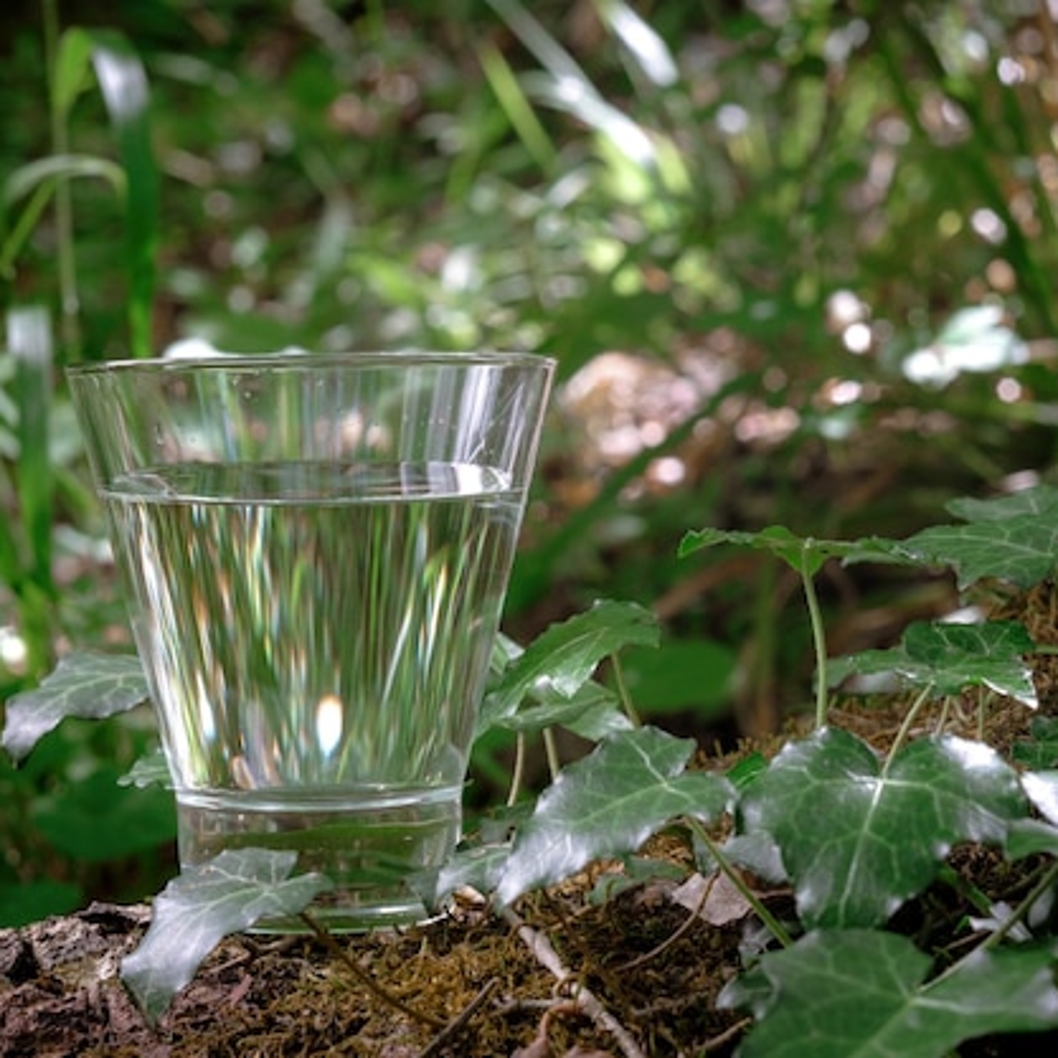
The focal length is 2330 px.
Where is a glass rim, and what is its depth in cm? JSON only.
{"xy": [315, 361], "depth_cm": 42.7}
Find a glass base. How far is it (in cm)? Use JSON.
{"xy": [336, 846], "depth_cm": 43.7}
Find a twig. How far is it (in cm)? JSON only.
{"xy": [366, 975], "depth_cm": 41.9}
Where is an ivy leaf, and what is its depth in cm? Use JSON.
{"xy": [876, 818], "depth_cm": 38.0}
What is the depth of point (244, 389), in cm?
43.3
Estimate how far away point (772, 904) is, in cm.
41.9
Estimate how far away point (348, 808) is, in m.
0.44
